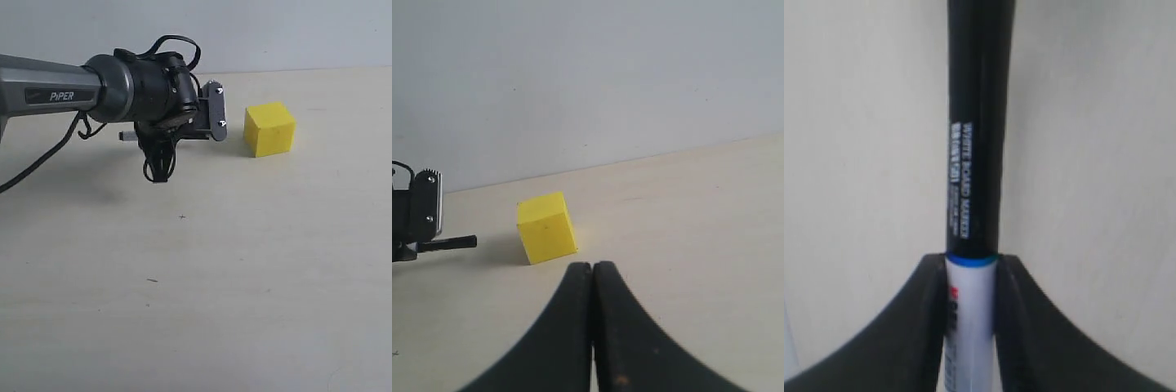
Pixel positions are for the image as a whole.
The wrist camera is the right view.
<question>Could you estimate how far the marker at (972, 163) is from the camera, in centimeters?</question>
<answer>8.9 centimeters.</answer>
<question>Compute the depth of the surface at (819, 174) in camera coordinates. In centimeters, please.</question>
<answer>23.3 centimeters.</answer>
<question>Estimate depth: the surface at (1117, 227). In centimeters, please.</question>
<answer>12.4 centimeters.</answer>
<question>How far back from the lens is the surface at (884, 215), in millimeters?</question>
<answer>205 millimeters.</answer>
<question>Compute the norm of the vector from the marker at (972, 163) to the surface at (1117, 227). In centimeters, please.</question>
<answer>5.8 centimeters.</answer>
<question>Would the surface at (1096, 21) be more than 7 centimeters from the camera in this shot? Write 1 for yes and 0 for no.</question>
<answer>1</answer>
